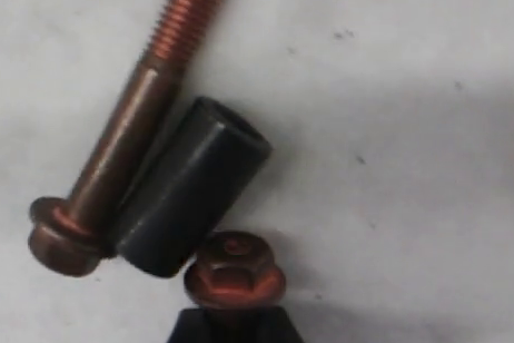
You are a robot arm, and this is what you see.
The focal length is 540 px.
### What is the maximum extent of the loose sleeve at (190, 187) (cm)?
3.5 cm

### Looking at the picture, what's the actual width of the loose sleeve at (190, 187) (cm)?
1.7 cm

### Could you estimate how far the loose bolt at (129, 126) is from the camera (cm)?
10.5 cm

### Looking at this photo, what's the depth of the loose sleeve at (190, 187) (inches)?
4.0 in

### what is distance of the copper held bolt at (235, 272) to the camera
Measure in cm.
10.4 cm

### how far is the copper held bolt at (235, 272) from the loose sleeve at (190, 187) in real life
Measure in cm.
1.8 cm

